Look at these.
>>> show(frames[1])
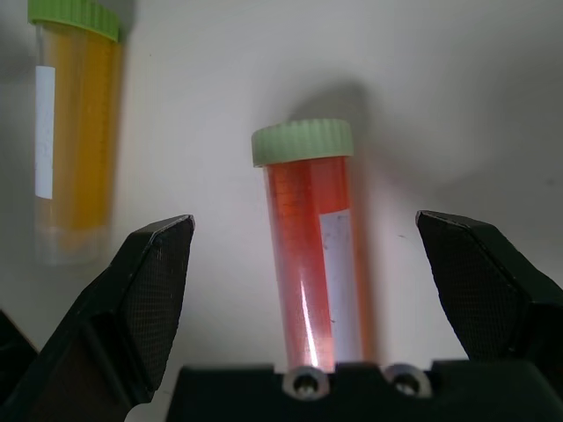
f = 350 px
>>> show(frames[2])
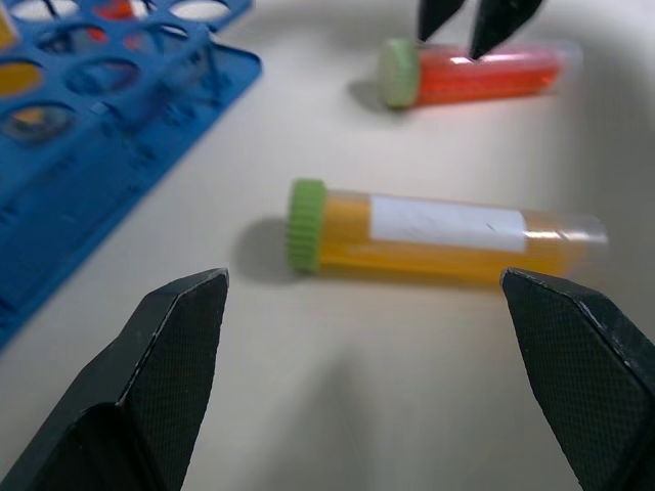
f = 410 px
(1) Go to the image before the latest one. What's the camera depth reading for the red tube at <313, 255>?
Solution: Somewhere near 115 millimetres.
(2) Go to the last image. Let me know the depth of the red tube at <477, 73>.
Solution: The camera is 217 millimetres from the red tube at <477, 73>.
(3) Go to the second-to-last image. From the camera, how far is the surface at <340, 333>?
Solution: That's 117 millimetres.
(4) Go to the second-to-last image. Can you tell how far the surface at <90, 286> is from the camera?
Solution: About 66 millimetres.
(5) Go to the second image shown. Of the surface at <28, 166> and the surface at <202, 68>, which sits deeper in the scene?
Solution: The surface at <202, 68>.
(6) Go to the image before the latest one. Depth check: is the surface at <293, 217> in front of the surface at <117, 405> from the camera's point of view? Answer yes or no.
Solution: No.
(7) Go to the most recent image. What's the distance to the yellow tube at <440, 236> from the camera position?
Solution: That's 145 millimetres.
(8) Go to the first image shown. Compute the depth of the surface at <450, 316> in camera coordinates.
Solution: 86 millimetres from the camera.
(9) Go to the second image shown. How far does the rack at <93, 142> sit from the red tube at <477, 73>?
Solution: They're about 189 millimetres apart.
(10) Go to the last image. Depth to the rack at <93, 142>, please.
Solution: Estimated at 151 millimetres.
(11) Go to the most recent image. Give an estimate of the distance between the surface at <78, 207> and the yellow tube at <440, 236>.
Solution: That's roughly 135 millimetres.
